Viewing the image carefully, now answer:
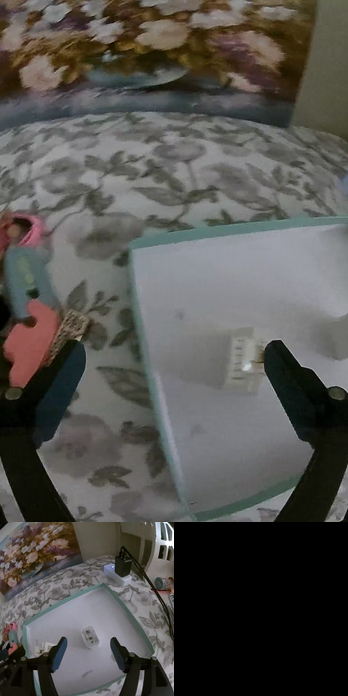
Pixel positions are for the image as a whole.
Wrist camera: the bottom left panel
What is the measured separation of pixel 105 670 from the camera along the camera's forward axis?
13.8cm

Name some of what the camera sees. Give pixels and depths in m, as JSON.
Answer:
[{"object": "tray", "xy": [64, 600], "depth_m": 0.232}]

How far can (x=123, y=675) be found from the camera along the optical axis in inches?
4.75

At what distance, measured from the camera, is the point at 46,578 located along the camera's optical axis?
0.38 meters

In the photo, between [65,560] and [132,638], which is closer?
[132,638]

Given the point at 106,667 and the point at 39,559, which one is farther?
the point at 39,559

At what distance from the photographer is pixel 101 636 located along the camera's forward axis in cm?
18.0

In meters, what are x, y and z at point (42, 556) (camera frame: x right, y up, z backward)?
(-0.223, 0.271, -0.311)

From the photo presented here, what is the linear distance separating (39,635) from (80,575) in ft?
0.90

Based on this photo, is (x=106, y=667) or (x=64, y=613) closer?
(x=106, y=667)

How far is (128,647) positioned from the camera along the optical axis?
0.15 meters

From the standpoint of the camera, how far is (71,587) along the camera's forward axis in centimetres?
29.3

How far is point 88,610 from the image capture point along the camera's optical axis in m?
0.23

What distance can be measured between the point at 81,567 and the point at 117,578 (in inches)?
7.77

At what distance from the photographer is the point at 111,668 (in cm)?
13.8

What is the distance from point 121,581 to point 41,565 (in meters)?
0.39

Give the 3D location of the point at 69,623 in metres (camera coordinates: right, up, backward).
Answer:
(-0.047, -0.039, -0.213)

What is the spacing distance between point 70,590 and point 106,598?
5.22 inches
